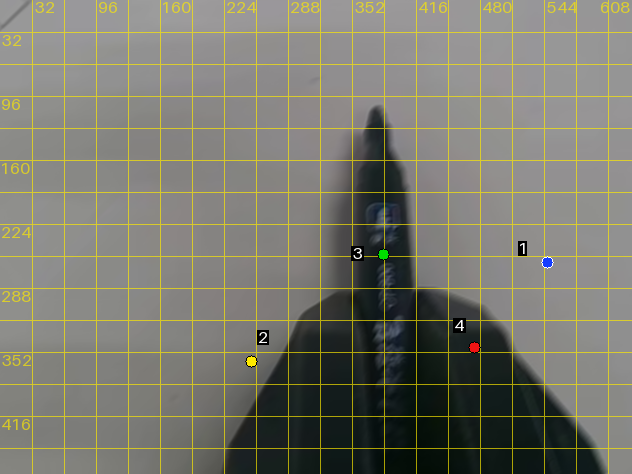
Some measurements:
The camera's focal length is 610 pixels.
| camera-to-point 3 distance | 96 mm |
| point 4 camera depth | 72 mm |
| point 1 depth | 101 mm |
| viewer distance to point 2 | 96 mm |
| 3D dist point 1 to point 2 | 51 mm |
